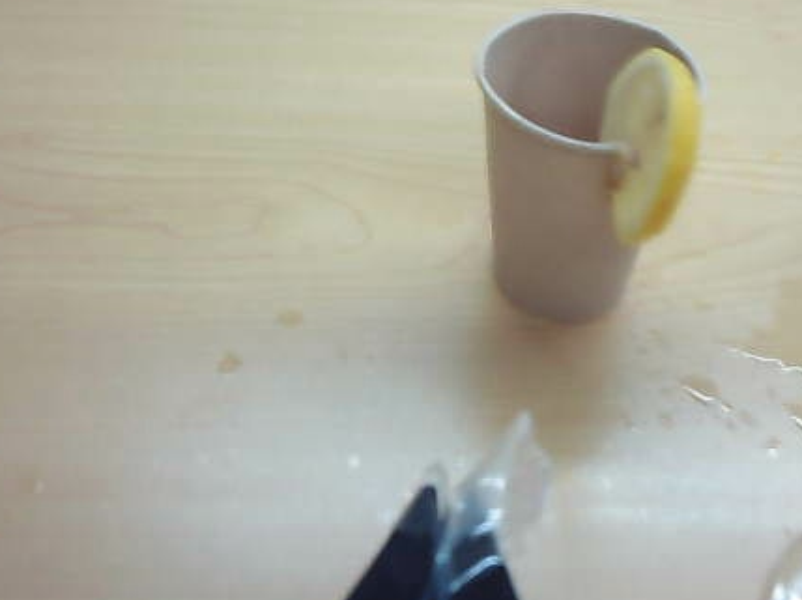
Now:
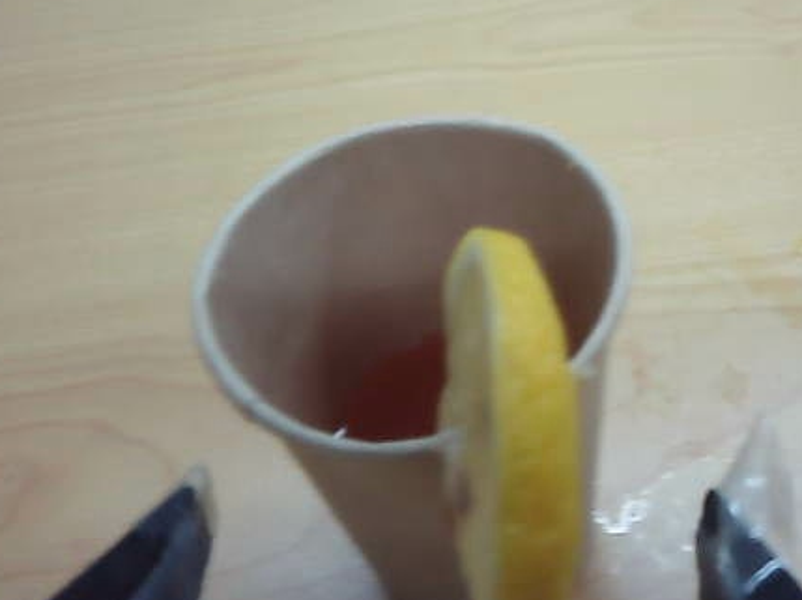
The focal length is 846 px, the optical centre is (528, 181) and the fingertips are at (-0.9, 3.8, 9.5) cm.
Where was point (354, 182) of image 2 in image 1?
[540, 41]
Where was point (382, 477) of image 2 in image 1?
[567, 169]
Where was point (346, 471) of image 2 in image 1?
[543, 167]
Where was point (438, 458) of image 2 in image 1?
[612, 153]
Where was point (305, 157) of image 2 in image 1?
[521, 20]
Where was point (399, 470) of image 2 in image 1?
[580, 163]
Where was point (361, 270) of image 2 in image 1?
[527, 95]
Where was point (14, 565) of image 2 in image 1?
[265, 250]
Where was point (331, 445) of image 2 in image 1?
[548, 136]
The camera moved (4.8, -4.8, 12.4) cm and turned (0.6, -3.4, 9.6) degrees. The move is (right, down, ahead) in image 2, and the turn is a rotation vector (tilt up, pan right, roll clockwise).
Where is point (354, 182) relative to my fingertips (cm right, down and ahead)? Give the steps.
Match in image 1: (540, 41)
Lens distortion: small
Corrected for the turn = (540, 41) rotated by (-0.6, 3.4, -9.6) degrees = (567, 46)
Shift in x = 567 - 354 = 213 px
Pixels from centre = 567 - 528 = 39 px
Depth = (focal length * move right - pixels from centre * move ahead) / shift = (846 * 4.8 - 39 * 12.4) / 213 = (4060.8 - 483.6) / 213 = 3577.2 / 213 = 16.8 cm
Right of the camera = (x - centre x) * depth / focal length = (354 - 528) * 16.8 / 846 = -3.5 cm
Down from the camera = (y - centre y) * depth / focal length = (182 - 181) * 16.8 / 846 = 0.0 cm
Offset = (right, down, depth) - fingertips = (-3.5, 0.0, 16.8) - (-0.9, 3.8, 9.5) = (-2.6, -3.8, 7.3) cm
If I closed now, would that point be between the fingertips? no
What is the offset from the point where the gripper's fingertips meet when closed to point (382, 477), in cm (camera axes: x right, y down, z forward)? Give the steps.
Match in image 1: (567, 169)
Lens distortion: small
Corrected for the turn = (567, 169) rotated by (-0.6, 3.4, -9.6) degrees = (615, 167)
Shift in y = 167 - 477 = -310 px
Pixels from centre = 167 - 181 = -14 px
Depth = (focal length * move down - pixels from centre * move ahead) / shift = (846 * (-4.8) - (-14) * 12.4) / (-310) = (-4060.8 - (-173.6)) / (-310) = -3887.2 / (-310) = 12.5 cm
Right of the camera = (x - centre x) * depth / focal length = (382 - 528) * 12.5 / 846 = -2.2 cm
Down from the camera = (y - centre y) * depth / focal length = (477 - 181) * 12.5 / 846 = 4.4 cm
Offset = (right, down, depth) - fingertips = (-2.2, 4.4, 12.5) - (-0.9, 3.8, 9.5) = (-1.3, 0.6, 3.0) cm
If I closed now, would that point be between the fingertips? no
